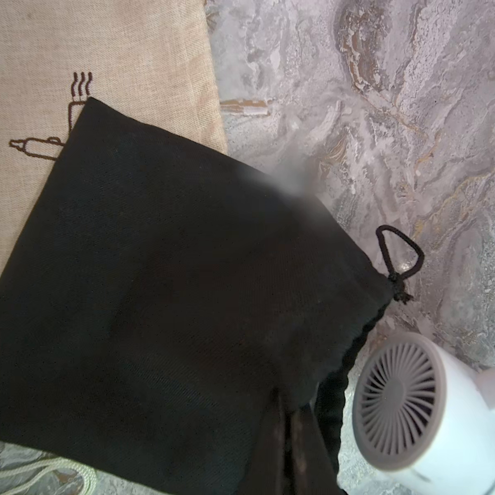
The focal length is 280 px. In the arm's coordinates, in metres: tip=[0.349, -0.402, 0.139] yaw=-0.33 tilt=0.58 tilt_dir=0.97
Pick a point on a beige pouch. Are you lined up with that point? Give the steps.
Beige pouch: pixel (1, 67)
Going straight down, the gripper lands at: (261, 327)
Error right in the picture ≈ -0.183 m
Error up in the picture ≈ 0.174 m
Picture right, in the arm's axes = (cos(yaw), sin(yaw)) = (cos(-0.33), sin(-0.33)) = (0.946, -0.324)
Picture up, in the arm's axes = (-sin(yaw), cos(yaw)) = (0.324, 0.946)
Move = error right · picture right + error up · picture up = -0.183 · (0.946, -0.324) + 0.174 · (0.324, 0.946) = (-0.117, 0.224) m
Target = tip + move = (0.349, -0.402) + (-0.117, 0.224) = (0.232, -0.178) m
Length of the move = √((-0.117)² + 0.224²) = 0.253 m
Lined up (within 0.02 m)? 0.253 ≥ 0.02, so no
